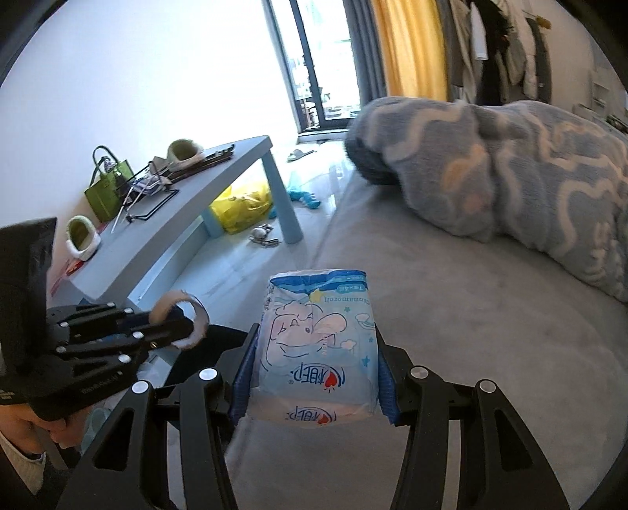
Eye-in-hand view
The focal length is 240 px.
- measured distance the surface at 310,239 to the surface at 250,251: 10.8 inches.
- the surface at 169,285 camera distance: 39.0 inches.
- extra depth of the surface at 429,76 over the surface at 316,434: 40.6 inches.
